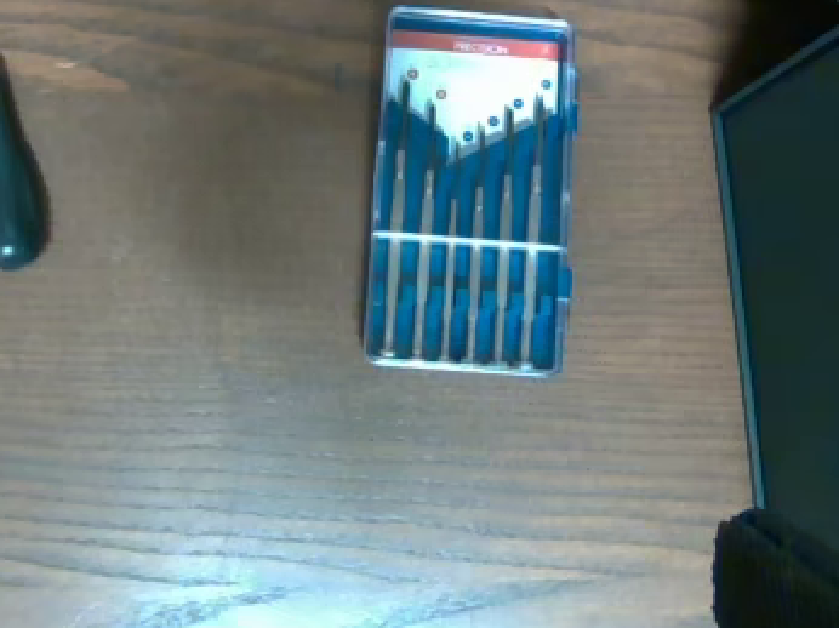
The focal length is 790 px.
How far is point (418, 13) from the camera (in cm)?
30.1
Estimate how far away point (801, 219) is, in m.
0.251
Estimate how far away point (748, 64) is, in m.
0.307
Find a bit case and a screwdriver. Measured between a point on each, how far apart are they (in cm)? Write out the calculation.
Bit case: pixel (476, 112), depth ≈ 29.5 cm
Screwdriver: pixel (8, 219), depth ≈ 27.1 cm
Difference in the image plane ≈ 17.0 cm
Depth difference = 29.5 - 27.1 = 2.4 cm
Distance = sqrt(difference in the image plane^2 + depth difference^2) = sqrt(17.0^2 + 2.4^2) = 17.2 cm
